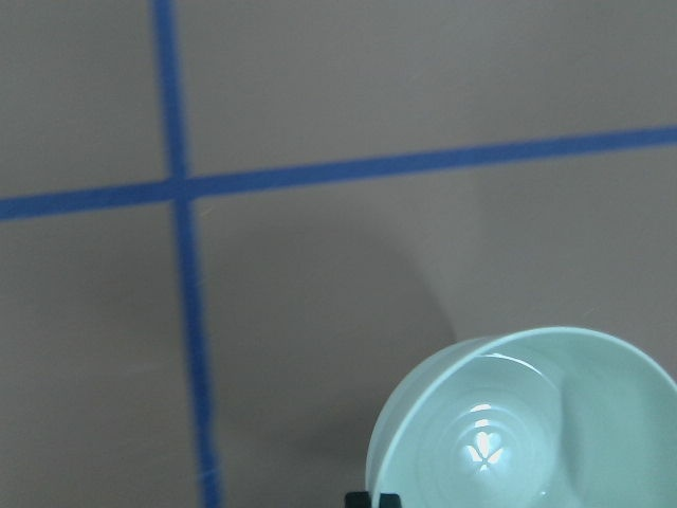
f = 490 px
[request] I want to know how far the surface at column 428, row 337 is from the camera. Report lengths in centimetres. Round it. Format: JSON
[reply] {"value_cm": 26}
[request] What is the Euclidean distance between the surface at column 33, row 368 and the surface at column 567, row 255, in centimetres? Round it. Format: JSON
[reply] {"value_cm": 28}
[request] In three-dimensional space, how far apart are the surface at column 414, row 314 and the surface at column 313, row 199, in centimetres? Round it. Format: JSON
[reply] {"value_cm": 8}
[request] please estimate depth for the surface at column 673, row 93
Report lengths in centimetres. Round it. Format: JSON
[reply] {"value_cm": 27}
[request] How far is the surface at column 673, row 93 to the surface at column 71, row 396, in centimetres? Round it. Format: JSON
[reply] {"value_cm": 35}
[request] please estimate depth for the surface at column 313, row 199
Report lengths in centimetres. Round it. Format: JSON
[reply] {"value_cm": 25}
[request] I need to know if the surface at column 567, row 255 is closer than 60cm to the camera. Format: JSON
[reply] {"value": true}
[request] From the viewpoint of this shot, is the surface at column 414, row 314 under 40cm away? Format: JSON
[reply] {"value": true}
